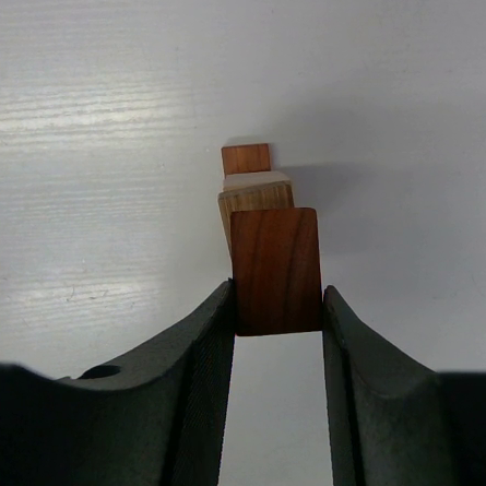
End to end, the reddish-brown block seen at [274, 255] spans about 4 centimetres.
Side to side, the width of the reddish-brown block seen at [274, 255] is about 3 centimetres.
Along the camera's viewing axis, the reddish-brown block seen at [274, 255] is 15 centimetres out.
